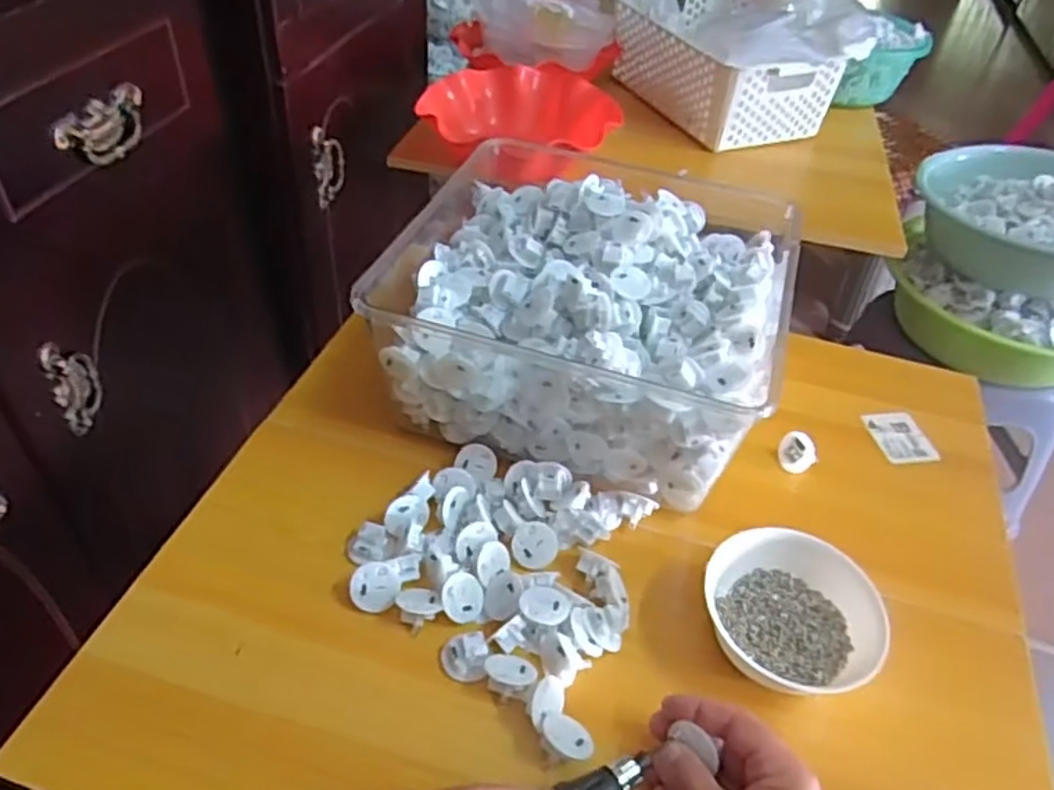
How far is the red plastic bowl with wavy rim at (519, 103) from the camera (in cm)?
92.2
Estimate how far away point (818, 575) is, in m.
0.496
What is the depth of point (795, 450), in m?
0.657
